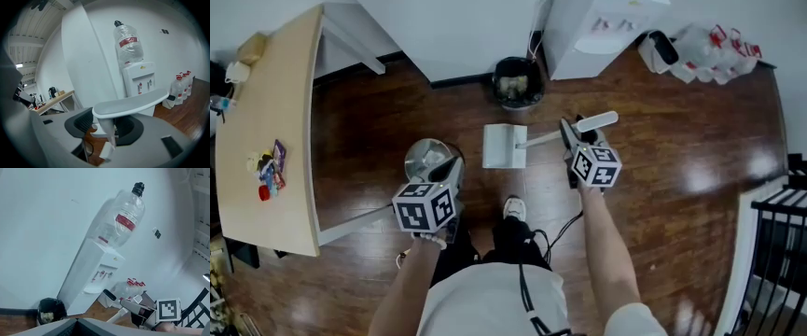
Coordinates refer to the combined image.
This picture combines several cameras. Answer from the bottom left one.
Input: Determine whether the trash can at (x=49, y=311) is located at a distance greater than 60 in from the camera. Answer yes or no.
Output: No.
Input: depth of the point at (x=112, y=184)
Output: 81.7 cm.
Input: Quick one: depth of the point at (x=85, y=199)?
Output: 51.1 cm.
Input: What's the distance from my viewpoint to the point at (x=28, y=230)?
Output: 39.0 cm.
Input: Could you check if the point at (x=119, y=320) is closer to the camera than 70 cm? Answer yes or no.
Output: No.
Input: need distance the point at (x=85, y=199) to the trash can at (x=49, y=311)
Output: 96.9 cm.
